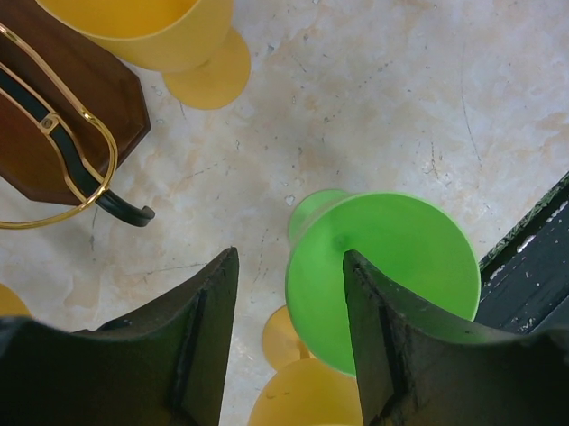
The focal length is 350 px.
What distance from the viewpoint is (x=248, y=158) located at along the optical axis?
305 mm

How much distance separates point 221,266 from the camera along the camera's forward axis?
0.122 meters

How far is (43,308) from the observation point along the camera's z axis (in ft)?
1.041

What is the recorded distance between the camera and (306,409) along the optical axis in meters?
0.169

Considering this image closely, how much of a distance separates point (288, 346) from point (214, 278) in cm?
23.4

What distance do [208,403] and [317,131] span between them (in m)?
0.246

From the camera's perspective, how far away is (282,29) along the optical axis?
0.295m

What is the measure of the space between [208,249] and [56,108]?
16.6cm

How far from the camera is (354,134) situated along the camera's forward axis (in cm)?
30.4

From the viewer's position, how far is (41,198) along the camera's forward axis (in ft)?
0.980

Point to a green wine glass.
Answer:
(393, 267)

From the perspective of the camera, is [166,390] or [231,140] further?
[231,140]

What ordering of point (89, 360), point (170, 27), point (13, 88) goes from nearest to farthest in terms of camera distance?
point (89, 360)
point (170, 27)
point (13, 88)

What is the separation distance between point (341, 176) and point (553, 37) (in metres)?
0.217

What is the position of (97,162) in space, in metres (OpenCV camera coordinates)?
(-0.153, -0.041, 0.289)

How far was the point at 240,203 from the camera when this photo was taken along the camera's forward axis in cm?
30.9

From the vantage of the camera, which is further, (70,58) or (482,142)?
(482,142)

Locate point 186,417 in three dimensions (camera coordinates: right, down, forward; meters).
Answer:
(-0.022, 0.046, 0.079)
